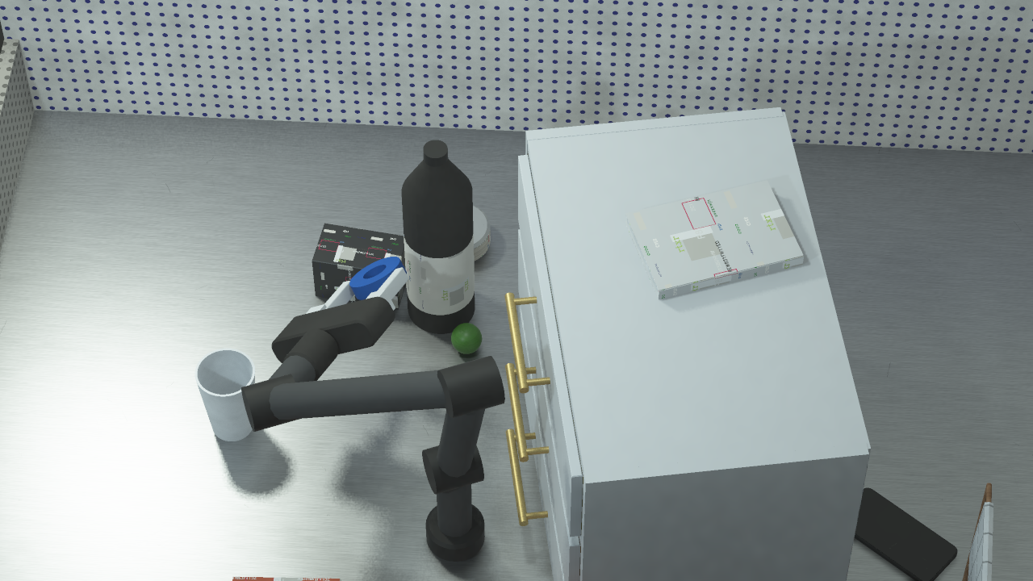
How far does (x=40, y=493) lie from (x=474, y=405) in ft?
2.305

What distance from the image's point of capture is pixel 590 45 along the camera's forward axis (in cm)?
341.9

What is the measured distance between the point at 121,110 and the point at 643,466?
46.78 inches

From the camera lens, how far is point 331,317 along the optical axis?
3.096 meters

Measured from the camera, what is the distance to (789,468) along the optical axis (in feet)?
8.912

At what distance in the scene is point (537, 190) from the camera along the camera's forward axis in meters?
2.943

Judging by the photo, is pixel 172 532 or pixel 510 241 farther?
pixel 510 241

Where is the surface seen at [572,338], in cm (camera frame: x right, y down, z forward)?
(6.1, 5.2, 281.0)

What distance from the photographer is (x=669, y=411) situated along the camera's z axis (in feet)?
9.018

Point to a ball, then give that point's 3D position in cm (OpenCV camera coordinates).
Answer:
[466,338], at (-6.3, 6.1, 329.0)

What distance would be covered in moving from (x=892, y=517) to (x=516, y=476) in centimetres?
46.6

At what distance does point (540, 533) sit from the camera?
3.148 meters

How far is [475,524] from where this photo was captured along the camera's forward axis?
311.5cm

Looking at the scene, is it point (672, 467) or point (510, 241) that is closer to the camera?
point (672, 467)

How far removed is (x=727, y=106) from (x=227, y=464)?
0.846 meters

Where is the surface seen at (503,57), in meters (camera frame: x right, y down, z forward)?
(-0.017, -0.312, 3.447)

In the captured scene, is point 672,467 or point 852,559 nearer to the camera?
point 672,467

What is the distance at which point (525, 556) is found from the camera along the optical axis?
123.12 inches
